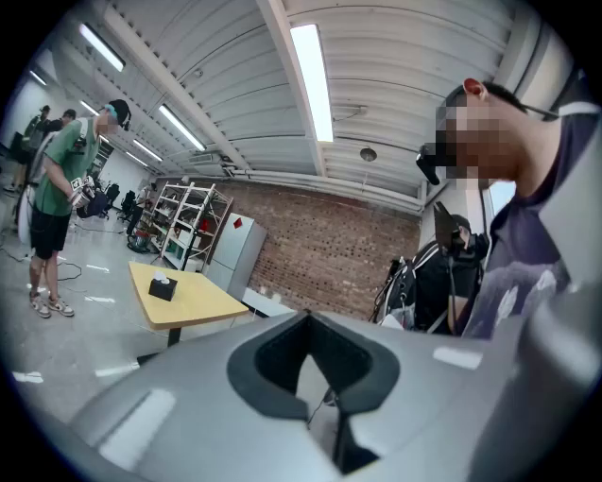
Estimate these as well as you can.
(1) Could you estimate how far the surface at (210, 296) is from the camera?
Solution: 0.80 meters
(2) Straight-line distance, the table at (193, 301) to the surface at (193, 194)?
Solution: 4.07 meters
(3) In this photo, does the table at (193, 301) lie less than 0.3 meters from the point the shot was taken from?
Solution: no
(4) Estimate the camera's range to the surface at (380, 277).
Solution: 1.99 meters
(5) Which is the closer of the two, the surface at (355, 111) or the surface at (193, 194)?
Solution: the surface at (355, 111)
